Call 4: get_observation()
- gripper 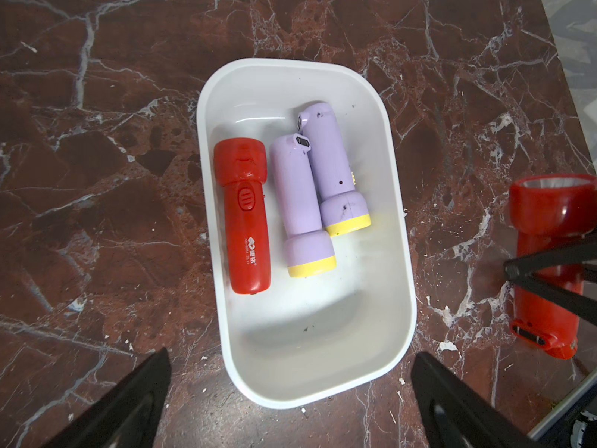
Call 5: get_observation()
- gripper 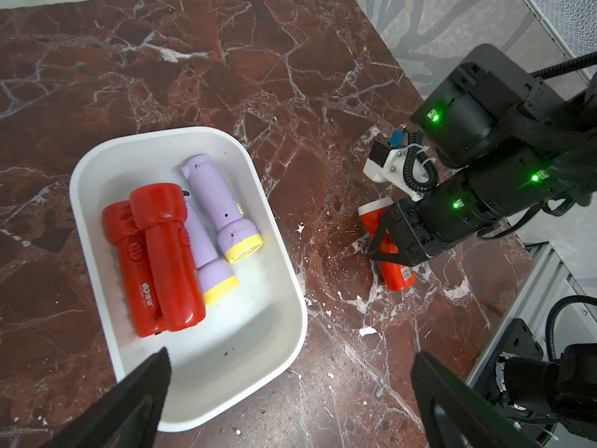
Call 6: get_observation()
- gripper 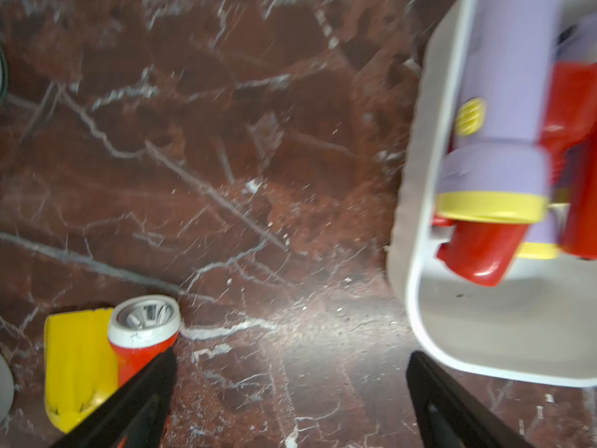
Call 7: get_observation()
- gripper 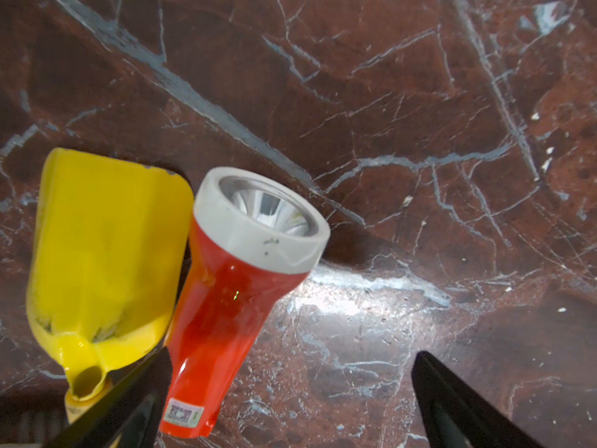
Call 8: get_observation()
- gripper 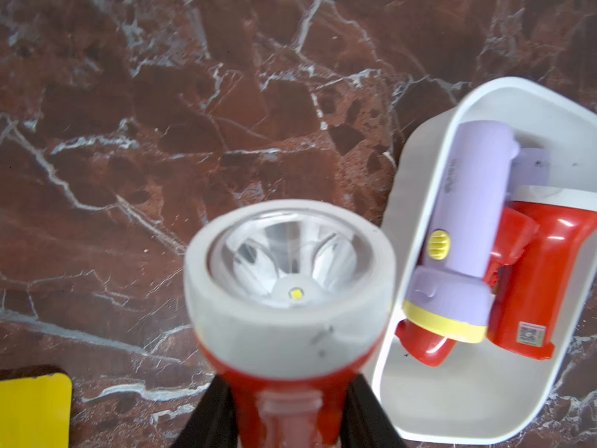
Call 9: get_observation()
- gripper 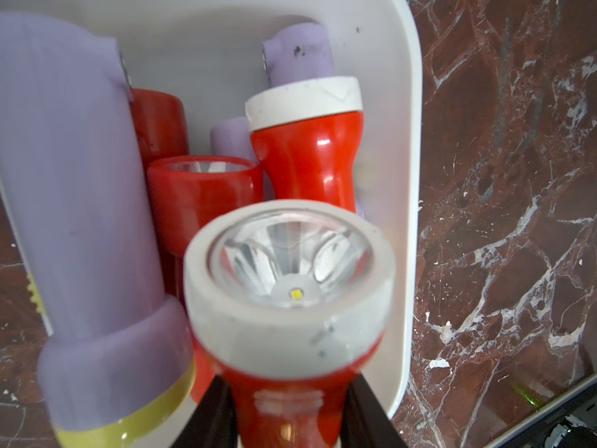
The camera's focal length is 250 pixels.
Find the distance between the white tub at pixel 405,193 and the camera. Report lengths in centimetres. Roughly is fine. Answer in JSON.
{"value_cm": 13}

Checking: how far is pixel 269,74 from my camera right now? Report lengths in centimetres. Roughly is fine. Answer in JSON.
{"value_cm": 13}

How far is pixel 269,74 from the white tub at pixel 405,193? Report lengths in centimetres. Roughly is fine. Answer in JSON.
{"value_cm": 9}

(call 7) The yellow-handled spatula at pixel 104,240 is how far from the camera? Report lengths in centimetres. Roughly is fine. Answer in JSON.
{"value_cm": 10}

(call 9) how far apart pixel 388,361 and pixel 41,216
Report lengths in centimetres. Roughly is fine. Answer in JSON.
{"value_cm": 18}

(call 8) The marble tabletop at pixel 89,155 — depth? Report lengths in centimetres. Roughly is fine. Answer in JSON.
{"value_cm": 17}

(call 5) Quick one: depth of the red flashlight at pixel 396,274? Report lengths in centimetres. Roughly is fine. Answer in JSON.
{"value_cm": 34}

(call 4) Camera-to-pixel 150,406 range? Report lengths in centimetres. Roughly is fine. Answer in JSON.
{"value_cm": 8}

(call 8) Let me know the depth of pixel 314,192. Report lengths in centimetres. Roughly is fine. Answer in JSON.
{"value_cm": 21}

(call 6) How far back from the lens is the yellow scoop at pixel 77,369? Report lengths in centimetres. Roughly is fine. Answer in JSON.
{"value_cm": 20}

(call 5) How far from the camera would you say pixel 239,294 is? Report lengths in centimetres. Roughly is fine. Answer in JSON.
{"value_cm": 29}

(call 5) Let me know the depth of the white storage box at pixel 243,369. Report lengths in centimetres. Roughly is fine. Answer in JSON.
{"value_cm": 26}

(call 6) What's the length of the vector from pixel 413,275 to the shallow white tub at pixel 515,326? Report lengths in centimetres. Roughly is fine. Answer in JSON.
{"value_cm": 13}

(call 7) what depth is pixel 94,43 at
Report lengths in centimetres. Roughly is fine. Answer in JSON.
{"value_cm": 10}

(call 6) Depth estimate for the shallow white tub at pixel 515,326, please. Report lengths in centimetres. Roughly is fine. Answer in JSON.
{"value_cm": 21}

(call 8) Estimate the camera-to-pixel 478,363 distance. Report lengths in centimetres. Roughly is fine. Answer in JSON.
{"value_cm": 26}

